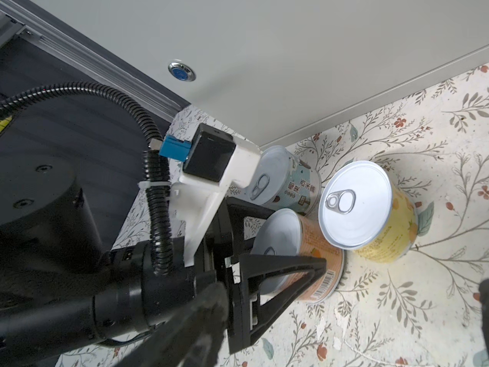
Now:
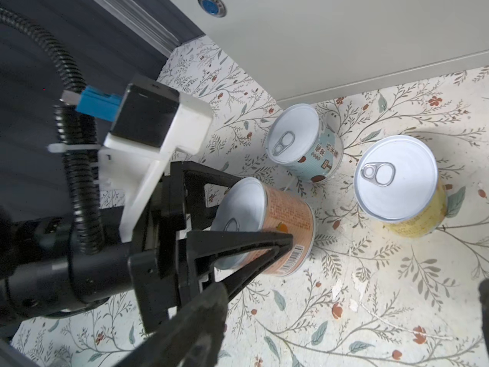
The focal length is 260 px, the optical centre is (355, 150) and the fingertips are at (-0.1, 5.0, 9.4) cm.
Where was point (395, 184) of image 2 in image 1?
[355, 209]
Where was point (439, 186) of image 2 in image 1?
[402, 205]
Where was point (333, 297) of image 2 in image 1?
[317, 337]
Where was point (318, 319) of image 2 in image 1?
[304, 364]
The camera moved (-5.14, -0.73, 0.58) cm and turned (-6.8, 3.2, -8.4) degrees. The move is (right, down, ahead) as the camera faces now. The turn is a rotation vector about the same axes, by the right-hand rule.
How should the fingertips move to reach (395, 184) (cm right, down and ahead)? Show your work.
Match in image 1: (355, 209)
Lens distortion: small
Corrected for the turn = (355, 209) rotated by (6.8, -3.2, 8.4) degrees = (334, 176)
Parallax in x = 334 − 395 = -61 px
Pixels from centre = 334 − 355 = -21 px
Depth = (focal length × move right − pixels from centre × move ahead) / parallax = (260 × (-5.14) − (-21) × 0.58) / (-61) = (-1336.4 − (-12.18)) / (-61) = -1324.22 / (-61) = 21.7 cm
Right of the camera ≈ 3.3 cm
Down from the camera ≈ 2.7 cm
From the fingertips = (right, down, depth) − fingertips = (3.3, 2.7, 21.7) − (-0.1, 5.0, 9.4) = (3.4, -2.3, 12.3) cm
Between the fingers? no
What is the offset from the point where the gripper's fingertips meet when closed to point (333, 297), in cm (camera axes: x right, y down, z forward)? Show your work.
Match in image 1: (317, 337)
Lens distortion: small
Corrected for the turn = (317, 337) rotated by (6.8, -3.2, 8.4) degrees = (282, 288)
Parallax in x = 282 − 333 = -51 px
Pixels from centre = 282 − 355 = -73 px
Depth = (focal length × move right − pixels from centre × move ahead) / parallax = (260 × (-5.14) − (-73) × 0.58) / (-51) = (-1336.4 − (-42.34)) / (-51) = -1294.06 / (-51) = 25.4 cm
Right of the camera ≈ -2.2 cm
Down from the camera ≈ 13.4 cm
From the fingertips = (right, down, depth) − fingertips = (-2.2, 13.4, 25.4) − (-0.1, 5.0, 9.4) = (-2.1, 8.4, 16.0) cm
Between the fingers? no
